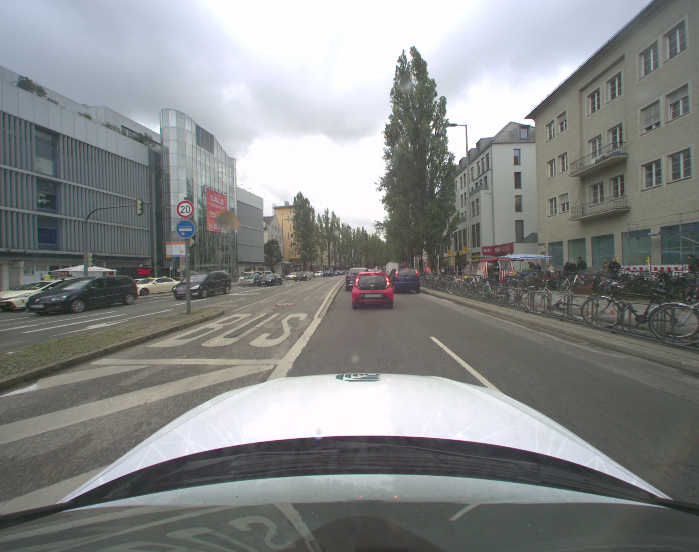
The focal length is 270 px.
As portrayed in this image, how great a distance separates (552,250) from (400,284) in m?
22.0

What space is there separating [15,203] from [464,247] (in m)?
54.3

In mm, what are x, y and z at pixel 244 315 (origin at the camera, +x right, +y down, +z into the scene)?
(-3534, 1319, 9307)

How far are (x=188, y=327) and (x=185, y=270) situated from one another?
38.5 m

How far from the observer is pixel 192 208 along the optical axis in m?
9.16

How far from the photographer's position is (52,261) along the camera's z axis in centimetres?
3062

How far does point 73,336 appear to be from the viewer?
7.29 m

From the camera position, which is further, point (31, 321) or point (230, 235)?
point (230, 235)

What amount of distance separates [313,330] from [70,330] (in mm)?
7323

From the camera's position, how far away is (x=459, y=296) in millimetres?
13574

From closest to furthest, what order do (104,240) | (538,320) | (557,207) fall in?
1. (538,320)
2. (557,207)
3. (104,240)

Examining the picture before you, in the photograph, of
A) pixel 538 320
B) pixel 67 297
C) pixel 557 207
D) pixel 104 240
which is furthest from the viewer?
pixel 104 240

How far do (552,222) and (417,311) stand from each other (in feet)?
86.8

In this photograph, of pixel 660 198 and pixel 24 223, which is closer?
pixel 660 198

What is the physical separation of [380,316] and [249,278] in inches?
1078

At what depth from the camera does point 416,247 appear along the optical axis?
38072mm

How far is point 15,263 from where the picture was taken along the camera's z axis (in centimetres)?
2856

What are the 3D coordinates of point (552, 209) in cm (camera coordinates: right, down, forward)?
(2116, -690, 2796)

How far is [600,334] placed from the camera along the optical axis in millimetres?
5496

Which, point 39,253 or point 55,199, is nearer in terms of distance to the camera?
point 39,253

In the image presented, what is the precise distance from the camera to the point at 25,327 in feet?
30.5

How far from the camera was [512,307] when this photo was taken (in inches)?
371

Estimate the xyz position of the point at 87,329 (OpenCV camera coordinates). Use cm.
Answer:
(-781, 156, 833)
